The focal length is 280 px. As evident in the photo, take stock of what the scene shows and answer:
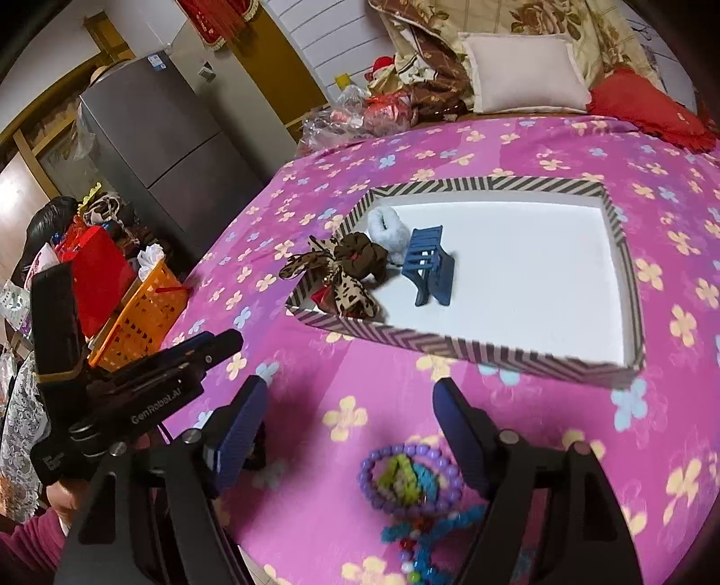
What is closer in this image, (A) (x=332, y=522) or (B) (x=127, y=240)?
(A) (x=332, y=522)

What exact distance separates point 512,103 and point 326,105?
2.911 feet

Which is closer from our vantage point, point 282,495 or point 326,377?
point 282,495

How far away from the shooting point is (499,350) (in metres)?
0.156

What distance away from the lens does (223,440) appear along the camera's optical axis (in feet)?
0.243

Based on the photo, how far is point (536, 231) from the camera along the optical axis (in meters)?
0.236

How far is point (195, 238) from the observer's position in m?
1.164

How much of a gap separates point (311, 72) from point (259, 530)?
152.0 cm

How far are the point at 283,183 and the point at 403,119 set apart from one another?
443 millimetres

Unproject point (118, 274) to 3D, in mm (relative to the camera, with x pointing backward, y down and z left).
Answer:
(-448, -73, 503)

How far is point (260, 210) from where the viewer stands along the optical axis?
0.712 m

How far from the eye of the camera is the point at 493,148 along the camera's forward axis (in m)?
0.367

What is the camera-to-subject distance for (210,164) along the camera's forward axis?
115.8 centimetres

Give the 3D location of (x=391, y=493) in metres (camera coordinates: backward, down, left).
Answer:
(-0.155, 0.126, -0.030)

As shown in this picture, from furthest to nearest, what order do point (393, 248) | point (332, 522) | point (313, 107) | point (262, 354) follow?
point (313, 107) → point (262, 354) → point (393, 248) → point (332, 522)

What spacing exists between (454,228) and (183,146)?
1.379 metres

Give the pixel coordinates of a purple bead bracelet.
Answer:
(407, 476)

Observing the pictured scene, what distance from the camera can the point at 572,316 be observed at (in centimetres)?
16.9
